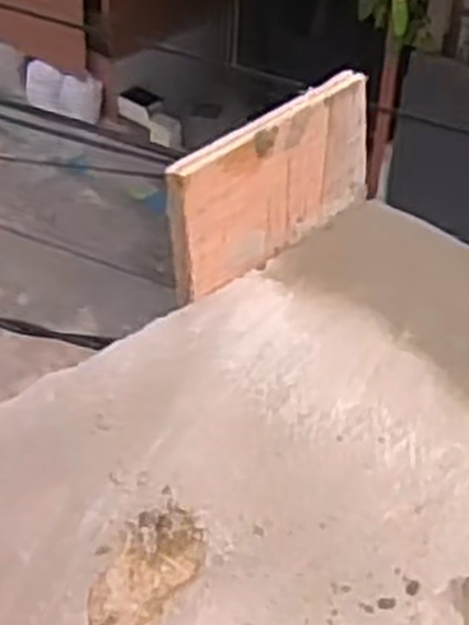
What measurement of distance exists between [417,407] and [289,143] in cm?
10.6

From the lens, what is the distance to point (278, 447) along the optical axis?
29.1 centimetres

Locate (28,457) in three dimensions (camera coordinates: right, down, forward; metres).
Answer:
(-0.057, 0.040, 0.285)

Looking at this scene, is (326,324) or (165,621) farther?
(326,324)

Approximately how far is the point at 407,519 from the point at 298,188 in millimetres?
138

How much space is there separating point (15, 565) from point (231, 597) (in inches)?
2.13

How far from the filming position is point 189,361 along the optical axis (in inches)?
12.44

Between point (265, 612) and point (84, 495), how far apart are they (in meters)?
0.059

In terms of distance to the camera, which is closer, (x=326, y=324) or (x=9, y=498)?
(x=9, y=498)

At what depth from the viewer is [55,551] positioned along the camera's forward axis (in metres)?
0.261

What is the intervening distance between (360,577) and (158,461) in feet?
0.210

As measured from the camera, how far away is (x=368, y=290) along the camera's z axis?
348 millimetres

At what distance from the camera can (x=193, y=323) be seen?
32.9 centimetres

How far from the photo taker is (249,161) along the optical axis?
338 mm

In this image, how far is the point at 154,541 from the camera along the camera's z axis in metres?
0.264

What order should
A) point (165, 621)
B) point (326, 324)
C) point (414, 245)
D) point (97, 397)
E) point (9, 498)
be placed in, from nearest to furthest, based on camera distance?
point (165, 621) < point (9, 498) < point (97, 397) < point (326, 324) < point (414, 245)

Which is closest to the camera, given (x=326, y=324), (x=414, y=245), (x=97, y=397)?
(x=97, y=397)

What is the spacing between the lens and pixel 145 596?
0.252 meters

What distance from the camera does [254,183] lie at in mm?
345

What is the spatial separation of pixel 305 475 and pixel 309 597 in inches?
1.53

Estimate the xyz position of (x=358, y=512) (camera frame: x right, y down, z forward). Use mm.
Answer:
(34, 54, 274)

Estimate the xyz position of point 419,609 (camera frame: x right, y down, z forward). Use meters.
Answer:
(0.046, 0.073, 0.253)

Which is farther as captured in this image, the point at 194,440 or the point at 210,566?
the point at 194,440
